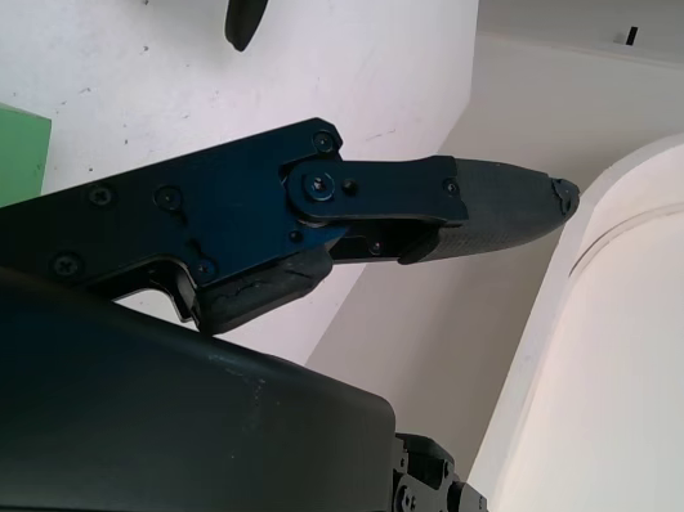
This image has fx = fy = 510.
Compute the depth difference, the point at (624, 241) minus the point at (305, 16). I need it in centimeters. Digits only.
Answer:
63.5
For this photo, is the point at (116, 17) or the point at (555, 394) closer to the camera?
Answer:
point at (116, 17)
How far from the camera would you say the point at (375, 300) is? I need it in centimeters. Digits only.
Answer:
112.7
